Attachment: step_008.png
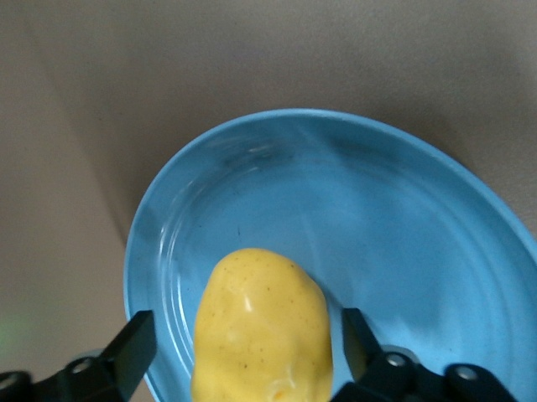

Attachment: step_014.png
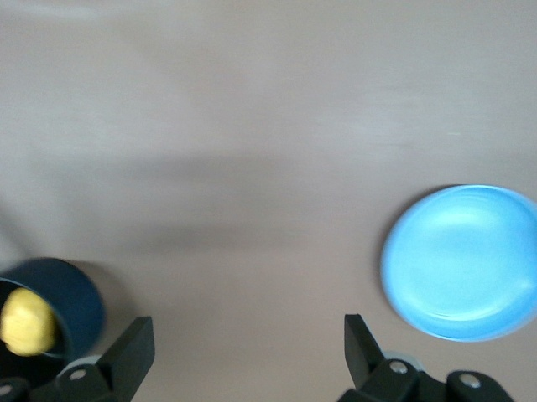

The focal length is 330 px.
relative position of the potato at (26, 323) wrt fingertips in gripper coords Head 297 millimetres left, 121 millimetres down and 235 millimetres forward.
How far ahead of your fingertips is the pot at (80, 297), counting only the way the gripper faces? The pot at (80, 297): 239 millimetres.
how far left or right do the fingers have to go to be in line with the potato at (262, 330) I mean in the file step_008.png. Best guess: 7 millimetres right.
